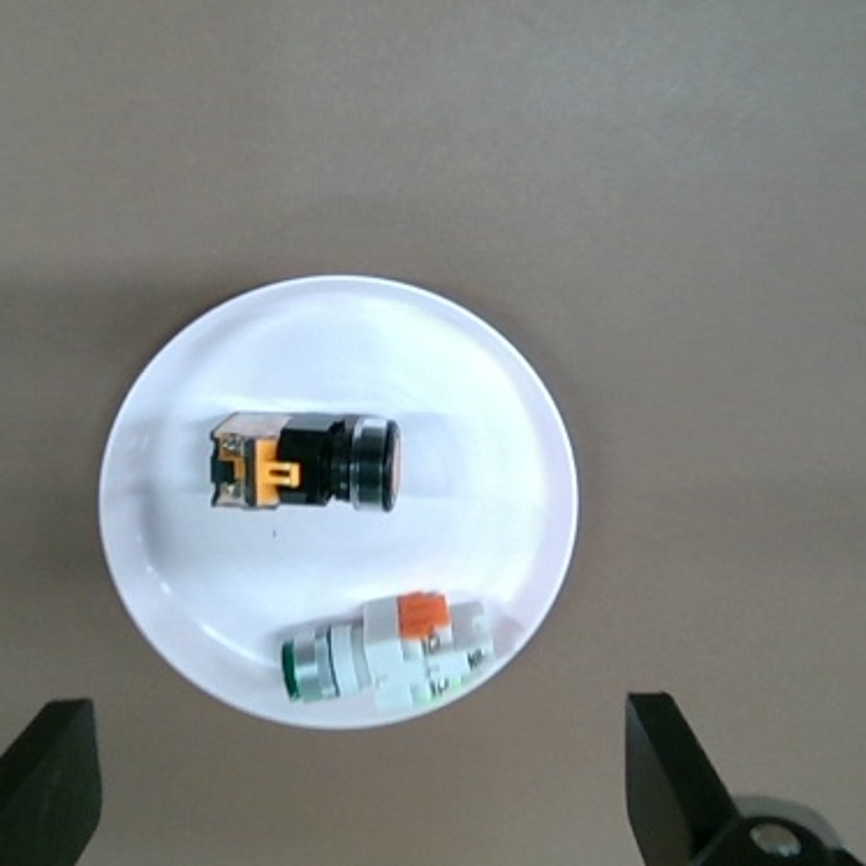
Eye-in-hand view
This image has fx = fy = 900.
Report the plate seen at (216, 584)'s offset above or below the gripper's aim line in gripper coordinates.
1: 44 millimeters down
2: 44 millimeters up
1
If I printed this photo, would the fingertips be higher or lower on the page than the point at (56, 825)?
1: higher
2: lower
1
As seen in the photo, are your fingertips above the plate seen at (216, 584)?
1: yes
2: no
2
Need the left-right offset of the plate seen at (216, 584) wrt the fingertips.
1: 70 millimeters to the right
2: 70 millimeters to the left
2
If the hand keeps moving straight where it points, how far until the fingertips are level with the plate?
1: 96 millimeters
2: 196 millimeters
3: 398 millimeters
2
